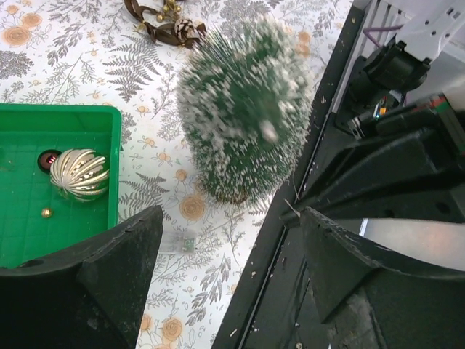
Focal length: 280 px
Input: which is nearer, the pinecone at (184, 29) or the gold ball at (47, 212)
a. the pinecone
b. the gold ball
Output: b
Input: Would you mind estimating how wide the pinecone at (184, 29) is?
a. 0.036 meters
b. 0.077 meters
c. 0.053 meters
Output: a
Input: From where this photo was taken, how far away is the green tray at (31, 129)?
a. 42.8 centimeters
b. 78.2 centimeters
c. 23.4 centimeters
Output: a
